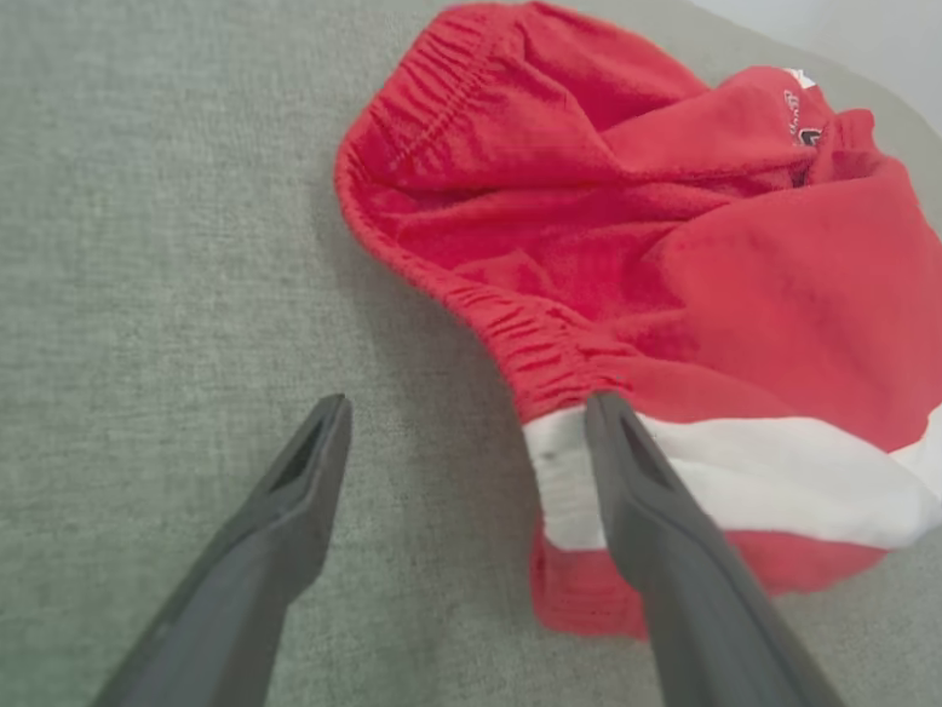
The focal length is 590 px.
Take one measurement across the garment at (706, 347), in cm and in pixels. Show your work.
Real size ≈ 17.2 cm
Edges: (541, 4), (823, 587)
Size in the image = √((823 - 541)² + (587 - 4)²) = 648 px
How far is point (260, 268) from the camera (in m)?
0.140
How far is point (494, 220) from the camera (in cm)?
16.1
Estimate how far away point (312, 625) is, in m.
0.116
